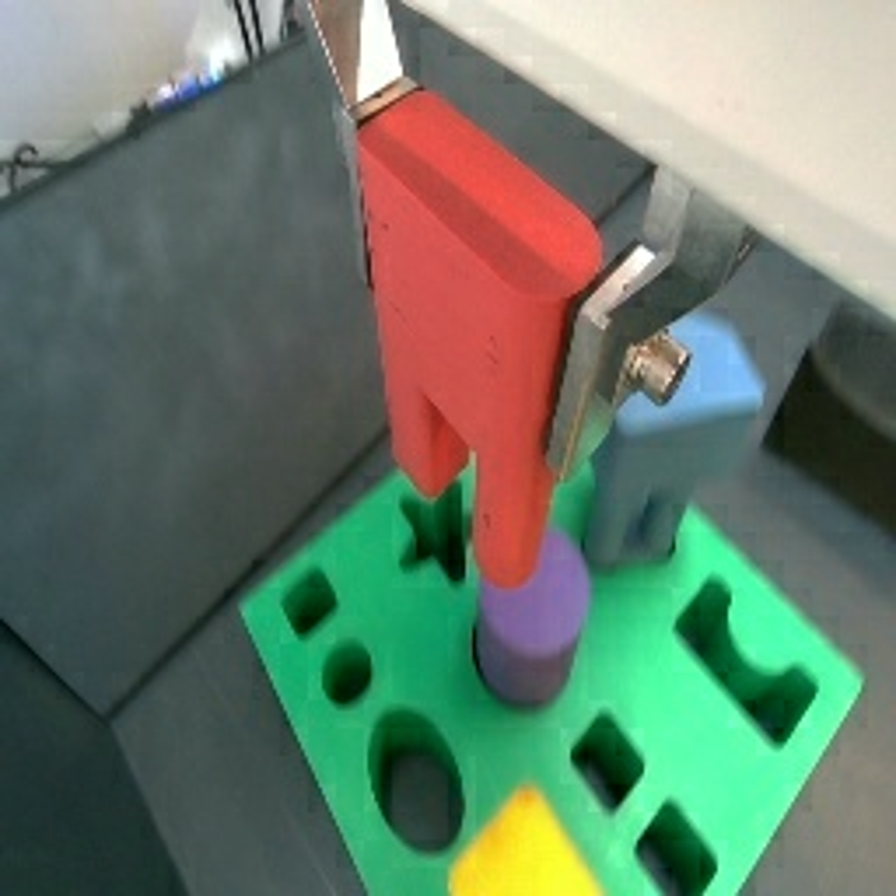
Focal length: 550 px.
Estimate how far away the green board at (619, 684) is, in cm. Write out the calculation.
True span: about 29.1 cm
Edges: (274, 684), (859, 684)
Span in the image = 859 - 274 = 585 px
Depth = focal length * true span / span in the image = 550 * 29.1 / 585 = 27.4 cm
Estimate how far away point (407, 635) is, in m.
0.29
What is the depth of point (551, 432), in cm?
13.4
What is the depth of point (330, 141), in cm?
39.5
